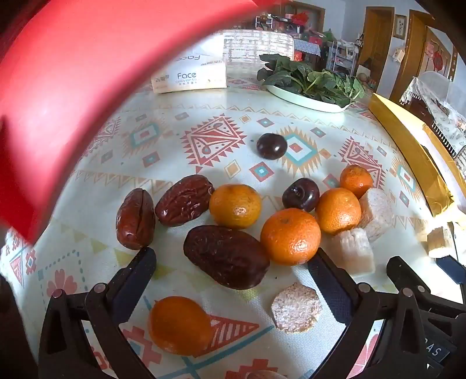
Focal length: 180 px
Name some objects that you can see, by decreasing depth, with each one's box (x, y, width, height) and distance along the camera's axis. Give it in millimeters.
- red plastic object: [293, 50, 10, 11], 1447 mm
- white tissue pack: [151, 34, 76, 59], 243 mm
- green leafy vegetable: [257, 54, 108, 54], 239 mm
- white oval plate: [265, 85, 85, 28], 235 mm
- dark red cherry: [257, 133, 30, 27], 151 mm
- dark red cherry: [282, 178, 38, 34], 114 mm
- brown dried date: [155, 174, 59, 53], 114 mm
- brown dried date: [116, 188, 40, 62], 97 mm
- white cylindrical food piece: [357, 188, 37, 54], 96 mm
- white cylindrical food piece: [271, 283, 51, 50], 92 mm
- white cylindrical food piece: [332, 228, 43, 48], 89 mm
- brown dried date: [183, 225, 87, 65], 86 mm

